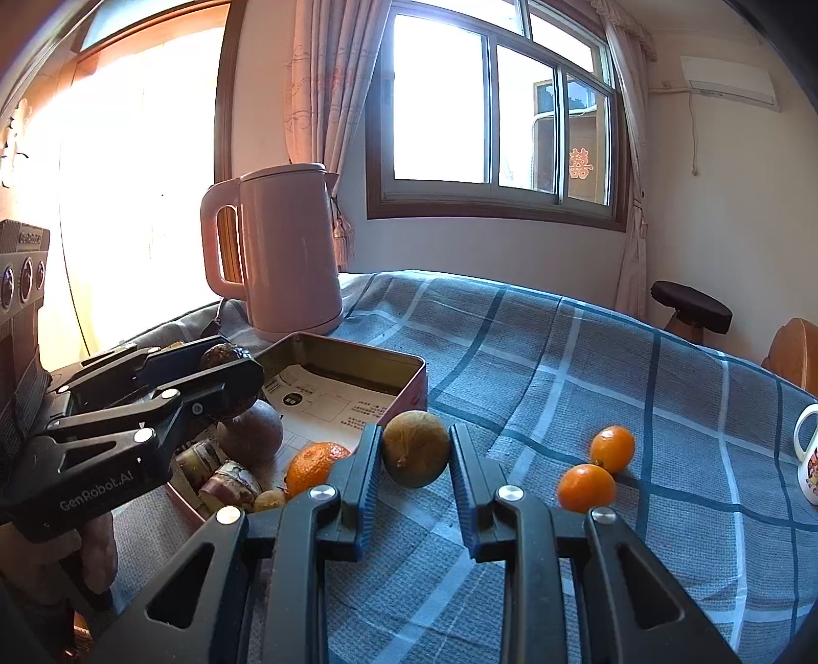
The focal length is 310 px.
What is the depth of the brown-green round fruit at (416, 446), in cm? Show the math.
True size ~ 2.9 cm
Edges: (416, 409), (416, 488)
Size in the image = 488 - 409 = 79 px
Distance = focal length * true size / size in the image = 310 * 2.9 / 79 = 11.4 cm
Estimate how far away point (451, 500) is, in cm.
19.0
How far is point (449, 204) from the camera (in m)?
1.20
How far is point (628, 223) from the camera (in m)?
1.72
